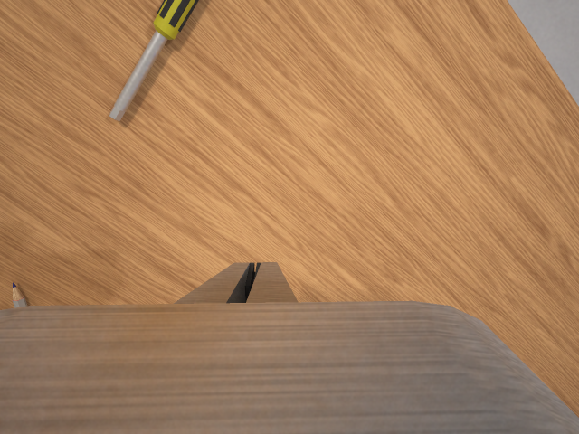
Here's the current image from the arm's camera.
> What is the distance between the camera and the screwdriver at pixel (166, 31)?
22.0 centimetres
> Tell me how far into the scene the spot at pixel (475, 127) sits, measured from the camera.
26.8 centimetres
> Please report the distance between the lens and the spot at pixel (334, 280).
32.3 centimetres
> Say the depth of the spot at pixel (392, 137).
26.9 centimetres
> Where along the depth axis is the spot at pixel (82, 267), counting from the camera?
30.8 centimetres
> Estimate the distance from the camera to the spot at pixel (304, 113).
26.0 centimetres
